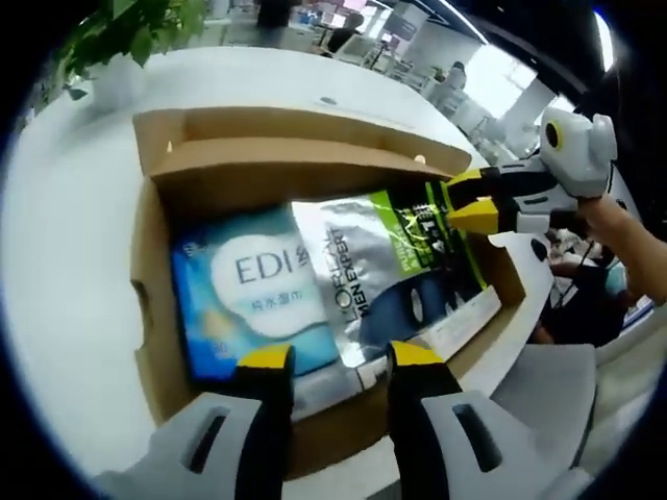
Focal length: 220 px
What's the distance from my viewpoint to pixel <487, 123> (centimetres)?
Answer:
About 335.1 cm
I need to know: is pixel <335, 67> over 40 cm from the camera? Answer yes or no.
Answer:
Yes
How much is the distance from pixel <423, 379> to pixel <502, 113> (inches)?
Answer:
About 214.8 in
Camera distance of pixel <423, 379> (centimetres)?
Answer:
About 8.0 cm
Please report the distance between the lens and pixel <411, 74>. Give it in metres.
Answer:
About 2.700 m
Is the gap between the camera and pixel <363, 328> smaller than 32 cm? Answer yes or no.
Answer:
Yes
